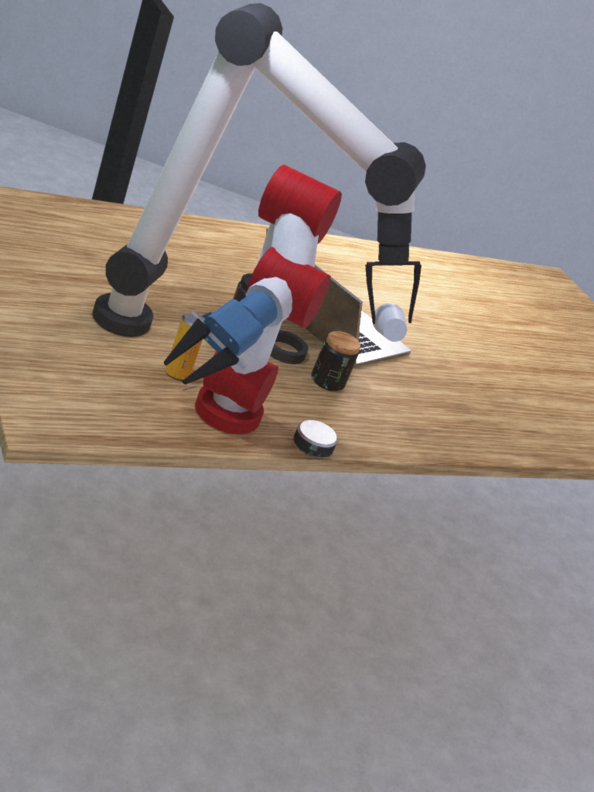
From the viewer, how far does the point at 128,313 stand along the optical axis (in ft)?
7.515

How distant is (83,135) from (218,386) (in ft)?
11.711

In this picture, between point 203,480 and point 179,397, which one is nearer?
point 179,397

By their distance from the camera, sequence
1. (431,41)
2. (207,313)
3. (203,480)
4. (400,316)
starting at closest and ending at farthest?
1. (400,316)
2. (207,313)
3. (203,480)
4. (431,41)

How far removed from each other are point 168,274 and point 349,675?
1169 mm

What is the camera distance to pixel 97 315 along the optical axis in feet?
7.509

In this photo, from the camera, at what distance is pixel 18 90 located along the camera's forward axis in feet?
17.208

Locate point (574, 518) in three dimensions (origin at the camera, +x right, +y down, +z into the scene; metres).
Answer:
(0.998, 0.441, 3.933)

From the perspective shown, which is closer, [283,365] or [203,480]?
[283,365]

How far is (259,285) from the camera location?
5.977 feet

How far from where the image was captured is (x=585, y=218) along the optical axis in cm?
526.2

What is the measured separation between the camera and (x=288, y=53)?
6.486ft

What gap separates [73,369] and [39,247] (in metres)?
0.483

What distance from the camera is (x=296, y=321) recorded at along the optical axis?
1859 mm

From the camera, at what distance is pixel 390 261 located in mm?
2096

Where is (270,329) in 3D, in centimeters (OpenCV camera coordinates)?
(-5.0, -12.3, 202.8)

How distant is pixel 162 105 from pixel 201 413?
3419 millimetres
